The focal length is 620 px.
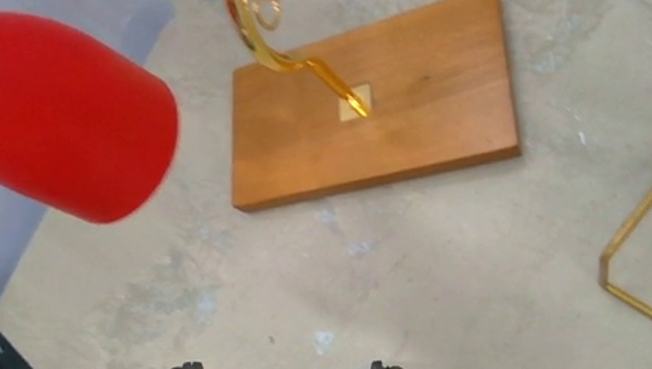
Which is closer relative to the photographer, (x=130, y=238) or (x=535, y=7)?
(x=535, y=7)

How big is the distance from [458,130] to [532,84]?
5.7 centimetres

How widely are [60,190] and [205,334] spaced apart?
0.229m

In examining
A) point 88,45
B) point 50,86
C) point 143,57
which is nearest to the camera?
point 50,86

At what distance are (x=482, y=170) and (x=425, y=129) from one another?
0.046 m

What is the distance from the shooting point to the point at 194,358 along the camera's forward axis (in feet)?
1.512

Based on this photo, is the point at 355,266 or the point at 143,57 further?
the point at 143,57

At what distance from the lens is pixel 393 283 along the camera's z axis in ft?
1.337

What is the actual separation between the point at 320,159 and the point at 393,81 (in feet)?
0.240

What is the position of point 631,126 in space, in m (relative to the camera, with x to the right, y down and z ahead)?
(0.178, -0.033, 0.372)

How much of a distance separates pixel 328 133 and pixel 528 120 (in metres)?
0.134

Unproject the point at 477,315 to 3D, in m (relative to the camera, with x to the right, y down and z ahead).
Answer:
(0.093, 0.081, 0.376)

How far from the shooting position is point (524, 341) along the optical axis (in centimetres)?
35.9

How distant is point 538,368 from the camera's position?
1.152 feet

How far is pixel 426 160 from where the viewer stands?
0.405 meters

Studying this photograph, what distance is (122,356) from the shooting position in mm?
494

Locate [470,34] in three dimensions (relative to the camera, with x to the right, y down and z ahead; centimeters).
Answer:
(9.4, -9.7, 41.8)

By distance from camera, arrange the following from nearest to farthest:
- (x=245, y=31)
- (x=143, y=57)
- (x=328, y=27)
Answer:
(x=245, y=31) → (x=328, y=27) → (x=143, y=57)

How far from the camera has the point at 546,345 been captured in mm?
353

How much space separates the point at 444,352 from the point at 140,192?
21.1 centimetres

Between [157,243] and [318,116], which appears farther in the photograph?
[157,243]

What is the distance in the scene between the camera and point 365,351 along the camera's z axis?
0.401m

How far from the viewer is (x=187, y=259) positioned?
492mm
